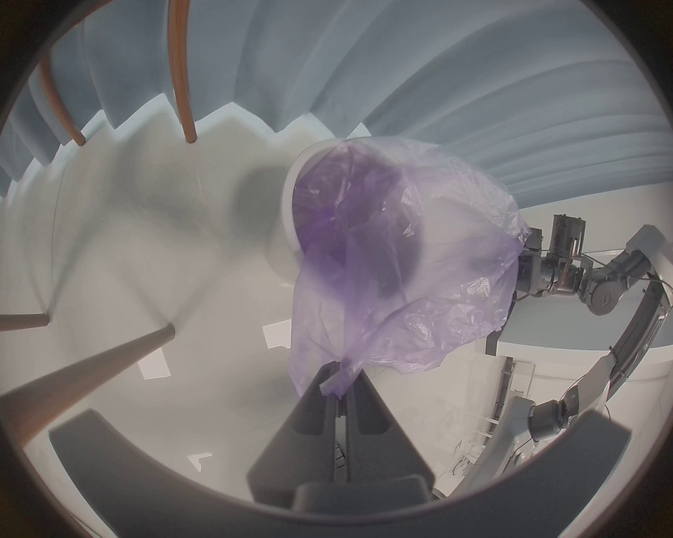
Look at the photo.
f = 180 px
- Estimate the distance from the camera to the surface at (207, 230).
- 31.2 centimetres
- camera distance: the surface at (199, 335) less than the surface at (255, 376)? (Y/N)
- Y
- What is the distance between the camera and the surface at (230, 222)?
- 33.6 centimetres
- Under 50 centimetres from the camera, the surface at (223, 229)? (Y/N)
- Y
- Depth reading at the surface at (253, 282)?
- 35.3 centimetres
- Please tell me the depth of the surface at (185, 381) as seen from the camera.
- 25.6 centimetres
